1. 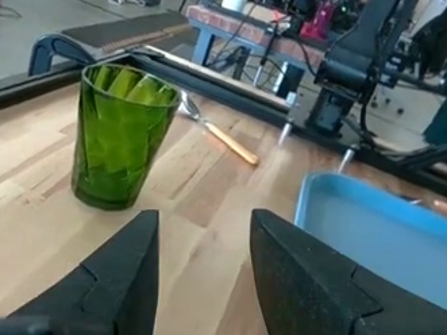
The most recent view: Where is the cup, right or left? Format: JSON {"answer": "left"}
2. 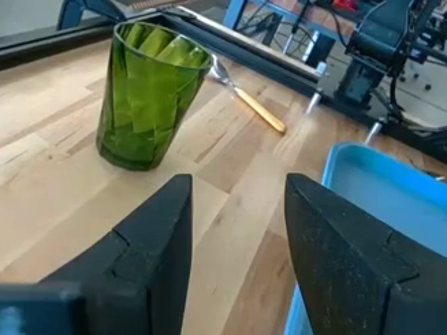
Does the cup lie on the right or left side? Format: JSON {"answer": "left"}
